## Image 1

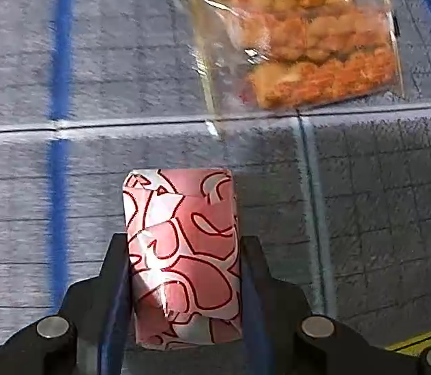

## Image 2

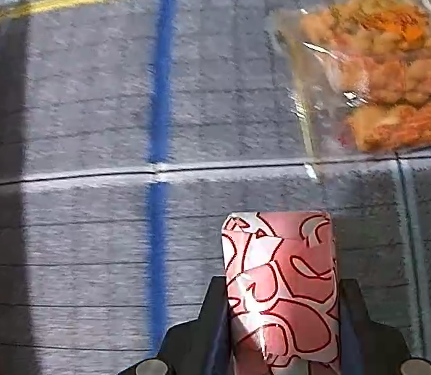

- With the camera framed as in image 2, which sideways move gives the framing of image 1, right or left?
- right
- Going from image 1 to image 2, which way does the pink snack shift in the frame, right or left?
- right
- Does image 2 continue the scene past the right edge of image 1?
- no
